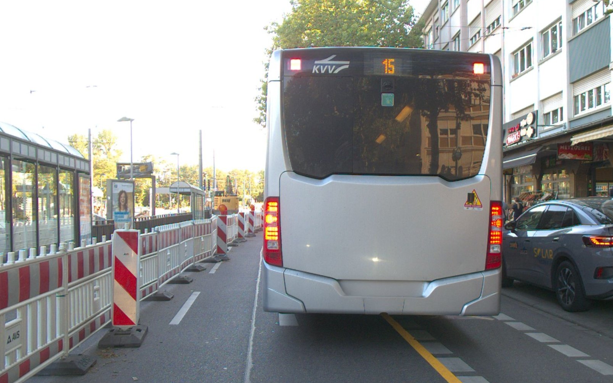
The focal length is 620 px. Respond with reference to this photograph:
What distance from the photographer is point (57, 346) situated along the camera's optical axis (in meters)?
5.50

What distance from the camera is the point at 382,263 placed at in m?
6.21

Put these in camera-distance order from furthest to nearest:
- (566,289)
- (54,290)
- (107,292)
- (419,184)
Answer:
1. (566,289)
2. (107,292)
3. (419,184)
4. (54,290)

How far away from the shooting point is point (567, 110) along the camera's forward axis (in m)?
22.7

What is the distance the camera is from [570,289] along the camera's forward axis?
9.03 m

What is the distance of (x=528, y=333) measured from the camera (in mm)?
7230

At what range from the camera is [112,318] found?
6941mm

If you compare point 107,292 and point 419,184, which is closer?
point 419,184

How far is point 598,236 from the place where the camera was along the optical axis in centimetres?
827

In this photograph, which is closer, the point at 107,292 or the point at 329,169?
the point at 329,169

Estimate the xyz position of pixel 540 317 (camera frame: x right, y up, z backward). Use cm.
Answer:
(334, -171, -868)

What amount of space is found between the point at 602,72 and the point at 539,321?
1504cm

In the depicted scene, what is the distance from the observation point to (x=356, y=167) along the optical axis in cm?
629

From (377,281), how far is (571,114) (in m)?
19.1

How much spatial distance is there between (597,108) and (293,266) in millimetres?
18143

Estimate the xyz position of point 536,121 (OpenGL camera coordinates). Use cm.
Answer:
(989, 287, -2626)

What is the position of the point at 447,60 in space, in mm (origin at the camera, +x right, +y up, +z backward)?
(1432, 1267, -6256)

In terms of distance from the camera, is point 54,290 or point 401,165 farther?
point 401,165

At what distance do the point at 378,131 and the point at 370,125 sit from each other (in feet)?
0.35

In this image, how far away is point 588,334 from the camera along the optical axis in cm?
741

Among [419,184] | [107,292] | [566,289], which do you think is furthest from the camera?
[566,289]

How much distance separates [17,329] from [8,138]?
7.51 meters

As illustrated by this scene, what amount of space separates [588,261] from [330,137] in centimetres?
453
